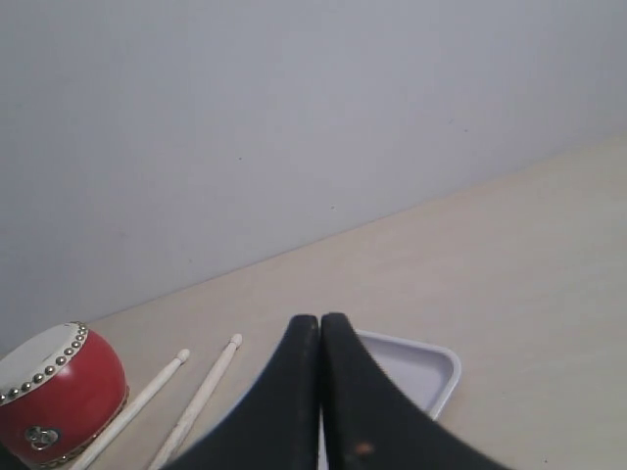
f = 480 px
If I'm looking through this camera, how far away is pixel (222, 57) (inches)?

23.9 inches

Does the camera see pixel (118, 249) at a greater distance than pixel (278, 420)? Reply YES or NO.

YES

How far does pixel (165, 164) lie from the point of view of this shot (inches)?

27.0 inches

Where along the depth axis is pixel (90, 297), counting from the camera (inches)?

31.8 inches

